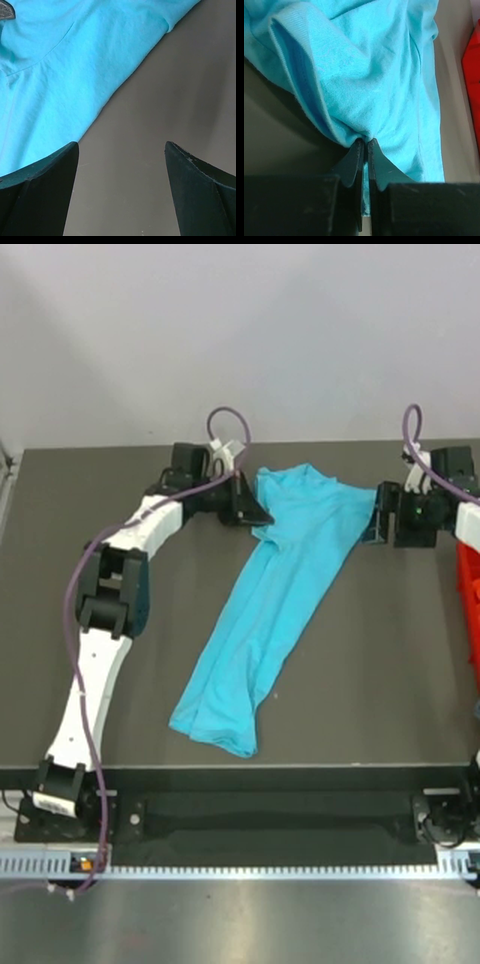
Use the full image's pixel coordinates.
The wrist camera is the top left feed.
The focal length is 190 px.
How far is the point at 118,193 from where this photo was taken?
0.802 feet

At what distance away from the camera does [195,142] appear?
190 millimetres

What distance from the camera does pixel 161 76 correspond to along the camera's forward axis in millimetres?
190

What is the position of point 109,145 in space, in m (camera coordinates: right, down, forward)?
(-0.010, 0.034, 0.235)

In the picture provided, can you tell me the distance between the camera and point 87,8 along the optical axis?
0.192 meters

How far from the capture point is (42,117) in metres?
0.257

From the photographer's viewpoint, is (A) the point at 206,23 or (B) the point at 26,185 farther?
(A) the point at 206,23

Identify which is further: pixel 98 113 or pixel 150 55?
pixel 98 113

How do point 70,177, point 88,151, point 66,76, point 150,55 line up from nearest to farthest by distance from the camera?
point 70,177
point 150,55
point 66,76
point 88,151

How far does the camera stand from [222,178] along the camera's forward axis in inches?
3.13

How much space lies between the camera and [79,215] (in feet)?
0.931

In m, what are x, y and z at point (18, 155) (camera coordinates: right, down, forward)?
(-0.151, 0.056, 0.297)

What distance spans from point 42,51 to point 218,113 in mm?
203

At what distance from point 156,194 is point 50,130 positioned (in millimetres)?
158

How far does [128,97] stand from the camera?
0.689 feet

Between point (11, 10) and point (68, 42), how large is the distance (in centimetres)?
8.4

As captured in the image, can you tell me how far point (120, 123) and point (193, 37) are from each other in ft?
0.376
